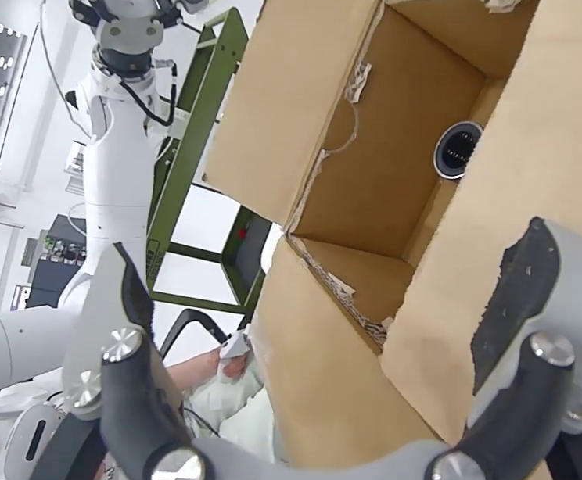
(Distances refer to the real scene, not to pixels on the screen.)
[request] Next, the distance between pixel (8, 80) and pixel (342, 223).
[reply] 7.136m
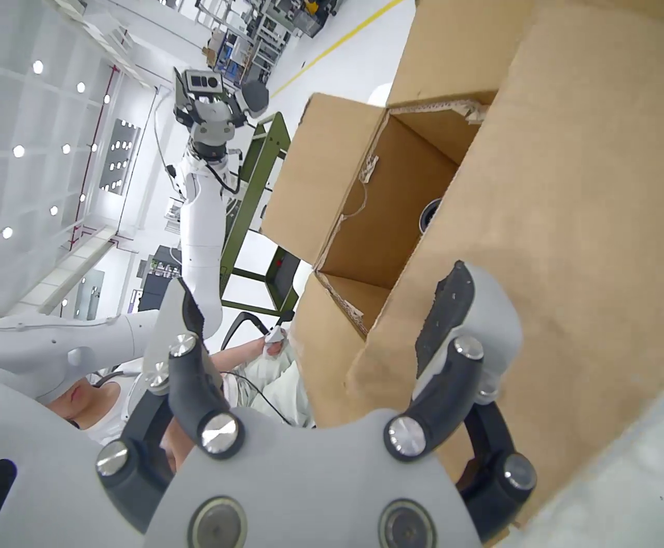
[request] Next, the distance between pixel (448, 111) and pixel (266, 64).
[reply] 5.479m
